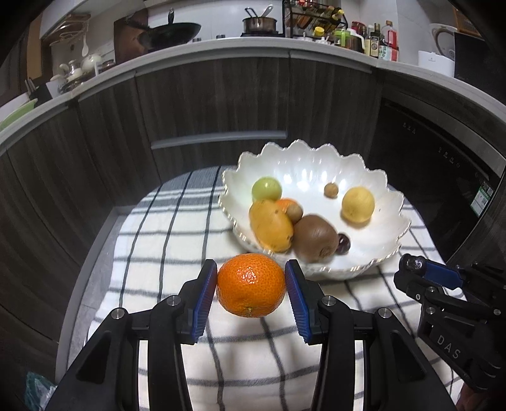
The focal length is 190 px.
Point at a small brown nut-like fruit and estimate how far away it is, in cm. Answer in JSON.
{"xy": [331, 190], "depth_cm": 32.3}
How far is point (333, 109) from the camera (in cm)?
66.0
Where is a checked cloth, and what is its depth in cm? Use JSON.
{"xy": [246, 364], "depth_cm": 15.7}
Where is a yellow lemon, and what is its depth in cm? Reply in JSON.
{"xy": [357, 209], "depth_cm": 25.8}
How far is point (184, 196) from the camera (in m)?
0.361
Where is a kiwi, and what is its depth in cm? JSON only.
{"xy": [315, 242], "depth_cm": 21.5}
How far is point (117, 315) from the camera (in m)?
0.058
